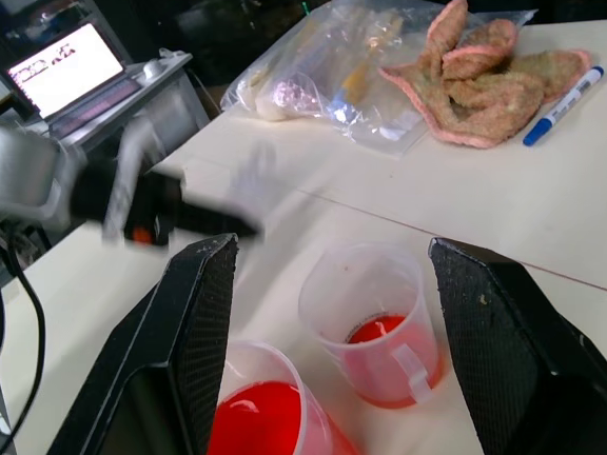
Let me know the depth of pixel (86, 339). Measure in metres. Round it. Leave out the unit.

0.45

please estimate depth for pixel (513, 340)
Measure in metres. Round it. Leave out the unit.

0.06

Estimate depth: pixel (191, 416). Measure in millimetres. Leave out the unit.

65

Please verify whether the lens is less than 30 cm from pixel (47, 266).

no

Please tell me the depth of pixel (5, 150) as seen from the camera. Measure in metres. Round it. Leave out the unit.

0.24

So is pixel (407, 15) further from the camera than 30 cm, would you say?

yes

